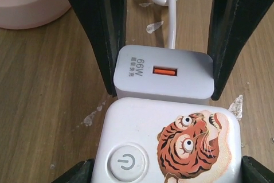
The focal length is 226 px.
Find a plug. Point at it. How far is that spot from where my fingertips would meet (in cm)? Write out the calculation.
Where the fingertips would meet: pixel (166, 173), depth ≈ 9.5 cm
Plug: pixel (165, 73), depth ≈ 11.4 cm
Ahead = object depth − fingertip depth = 11.4 − 9.5 = 1.9 cm
Right of the fingertips ≈ 0.0 cm
Down from the fingertips ≈ -4.4 cm
Distance = √(ahead² + right² + down²) = √(1.9² + 0.0² + (-4.4)²) = 4.8 cm
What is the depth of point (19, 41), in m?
0.21
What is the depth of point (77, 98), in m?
0.19
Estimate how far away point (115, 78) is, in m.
0.11
